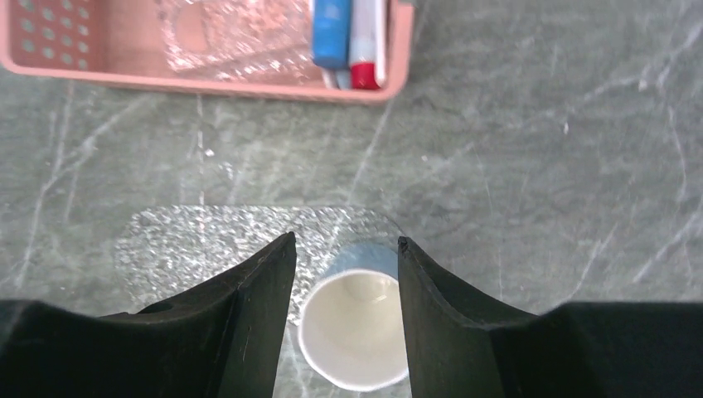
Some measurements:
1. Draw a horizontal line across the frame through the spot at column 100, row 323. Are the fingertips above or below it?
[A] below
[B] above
B
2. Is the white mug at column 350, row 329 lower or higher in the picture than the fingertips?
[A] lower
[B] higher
A
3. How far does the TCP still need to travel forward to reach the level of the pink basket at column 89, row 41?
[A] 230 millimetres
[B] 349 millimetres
A
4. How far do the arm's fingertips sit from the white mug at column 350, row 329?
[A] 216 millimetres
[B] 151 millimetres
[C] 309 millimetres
B
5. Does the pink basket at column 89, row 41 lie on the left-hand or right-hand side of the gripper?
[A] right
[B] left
B
